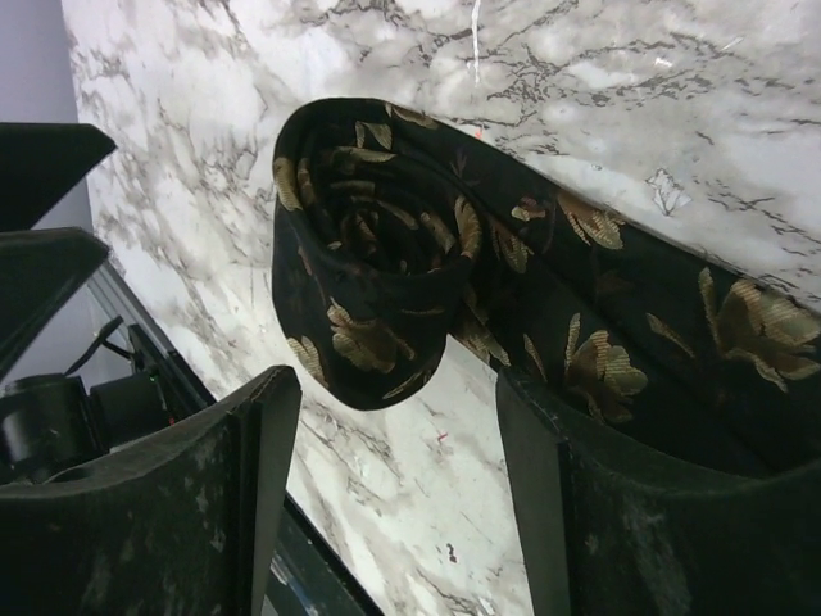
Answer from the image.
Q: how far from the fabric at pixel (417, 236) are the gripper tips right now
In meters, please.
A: 0.054 m
